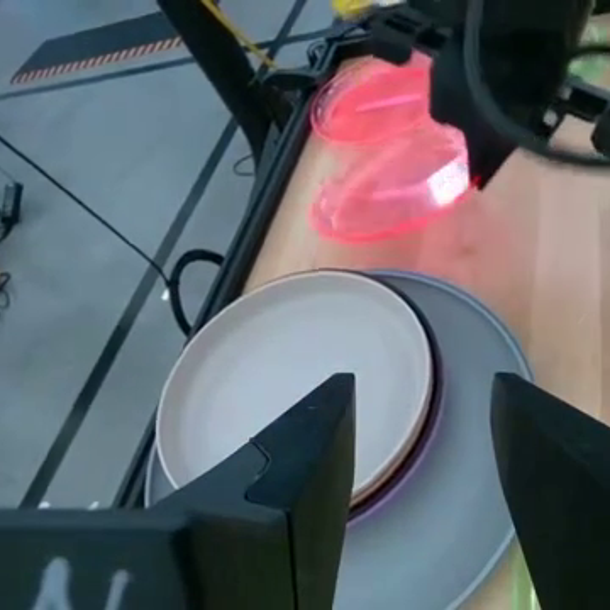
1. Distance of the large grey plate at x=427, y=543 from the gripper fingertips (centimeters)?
The large grey plate at x=427, y=543 lies roughly 23.0 centimeters from the fingertips.
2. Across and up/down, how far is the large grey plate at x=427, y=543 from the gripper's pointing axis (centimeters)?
Aligning the claw with the large grey plate at x=427, y=543 in the gripper frame takes 1.8 centimeters to the right and 17.4 centimeters down.
